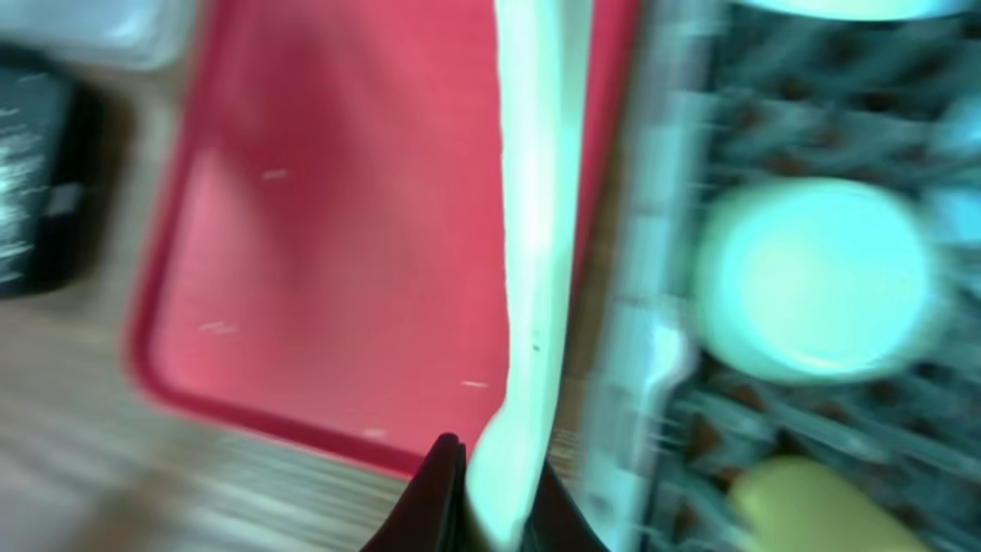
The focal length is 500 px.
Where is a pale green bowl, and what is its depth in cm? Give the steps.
Pixel: (813, 276)
Endpoints: (823, 178), (823, 384)
Size in the image = 384 - 178 = 206 px
Actual size ≈ 10.3 cm
Depth = focal length * actual size / size in the image = 500 * 10.3 / 206 = 25.0 cm
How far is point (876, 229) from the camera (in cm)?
23.8
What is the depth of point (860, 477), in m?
0.300
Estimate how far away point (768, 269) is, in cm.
24.5
